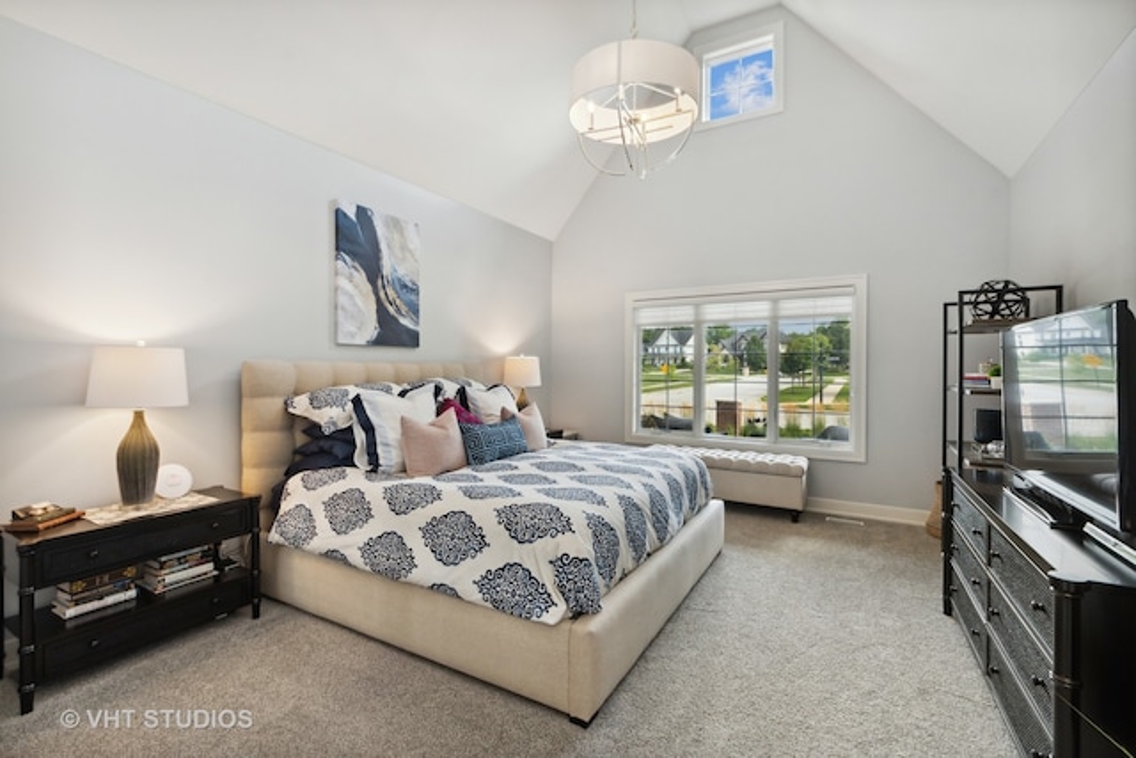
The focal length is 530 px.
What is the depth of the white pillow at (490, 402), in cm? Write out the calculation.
Edges: (466, 403), (516, 403)
Actual span ~ 33.7 cm
Span in the image = 516 - 466 = 50 px
Distance from the camera = focal length * actual span / span in the image = 530 * 33.7 / 50 = 357.2 cm
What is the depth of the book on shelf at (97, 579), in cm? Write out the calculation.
Edges: (57, 590), (137, 570)
Actual span ~ 33.8 cm
Span in the image = sqrt((137 - 57)**2 + (590 - 570)**2) = 82 px
Distance from the camera = focal length * actual span / span in the image = 530 * 33.8 / 82 = 218.5 cm
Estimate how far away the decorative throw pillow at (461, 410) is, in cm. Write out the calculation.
Edges: (438, 405), (482, 422)
Actual span ~ 29.3 cm
Span in the image = sqrt((482 - 438)**2 + (422 - 405)**2) = 47 px
Distance from the camera = focal length * actual span / span in the image = 530 * 29.3 / 47 = 330.4 cm
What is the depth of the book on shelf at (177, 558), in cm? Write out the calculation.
Edges: (143, 566), (211, 550)
Actual span ~ 32.7 cm
Span in the image = sqrt((211 - 143)**2 + (566 - 550)**2) = 70 px
Distance from the camera = focal length * actual span / span in the image = 530 * 32.7 / 70 = 247.6 cm
